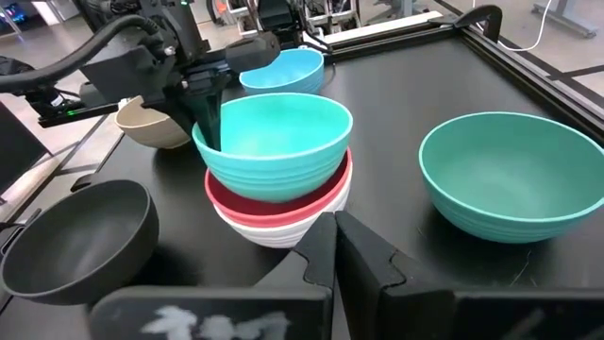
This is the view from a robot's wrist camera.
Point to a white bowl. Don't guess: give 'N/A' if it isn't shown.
(284, 229)
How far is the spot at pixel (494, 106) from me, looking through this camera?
0.460 meters.
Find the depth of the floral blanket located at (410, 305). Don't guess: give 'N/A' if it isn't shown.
N/A
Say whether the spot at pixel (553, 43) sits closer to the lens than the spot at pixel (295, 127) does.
No.
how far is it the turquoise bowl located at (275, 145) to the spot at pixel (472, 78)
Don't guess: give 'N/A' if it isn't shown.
0.391 meters.
